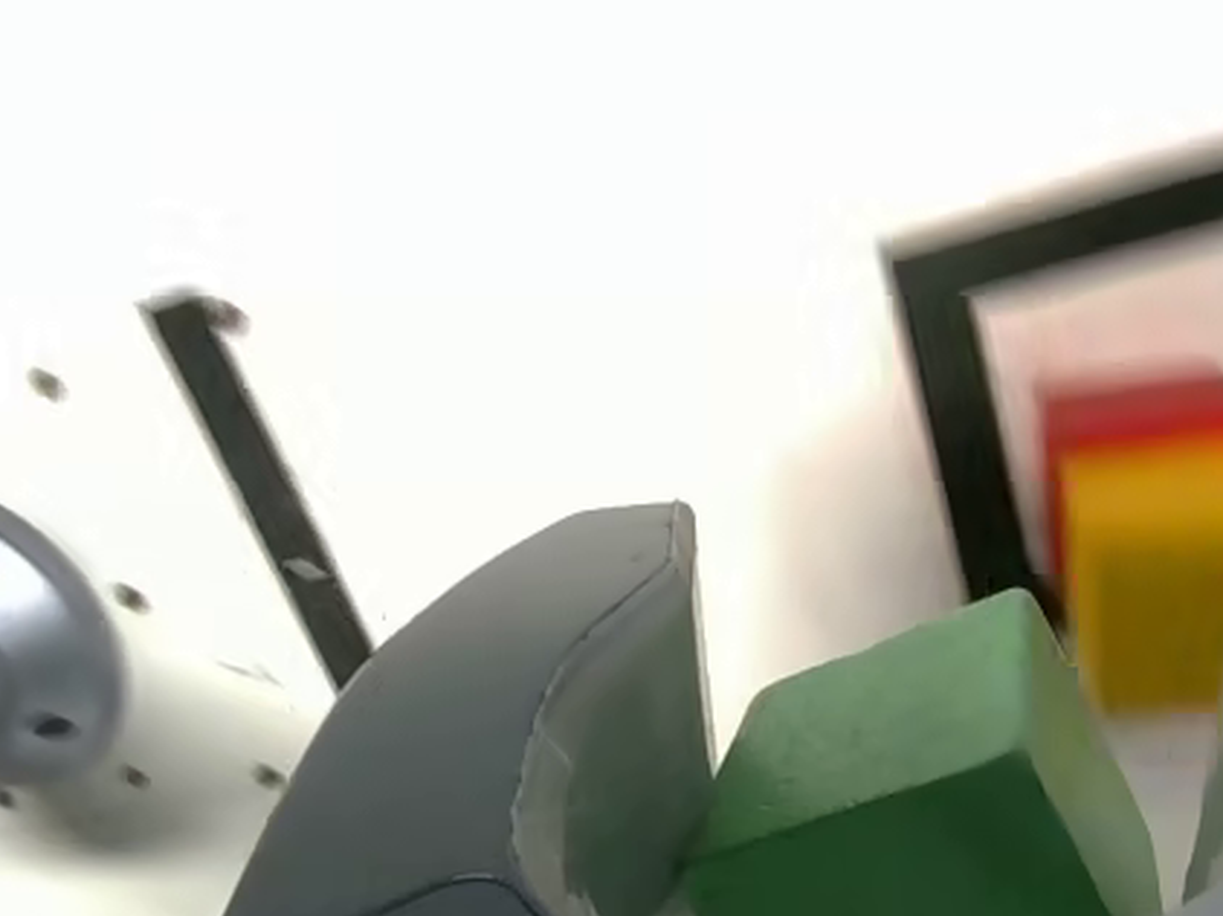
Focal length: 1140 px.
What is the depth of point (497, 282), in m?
0.280
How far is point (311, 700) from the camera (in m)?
0.350
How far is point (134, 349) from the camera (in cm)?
30.6
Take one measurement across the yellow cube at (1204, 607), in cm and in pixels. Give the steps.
True span ≈ 5.1 cm
Edges: (1196, 441), (1209, 705)
Span in pixels = sqrt((1209 - 1196)^2 + (705 - 441)^2) = 264 px
